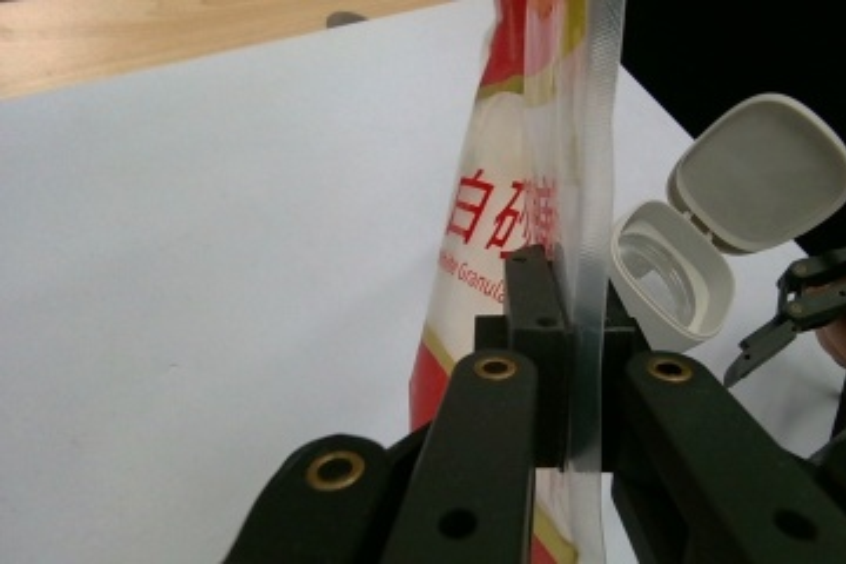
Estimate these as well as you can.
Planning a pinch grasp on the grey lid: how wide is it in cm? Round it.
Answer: 8
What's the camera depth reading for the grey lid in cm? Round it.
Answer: 27
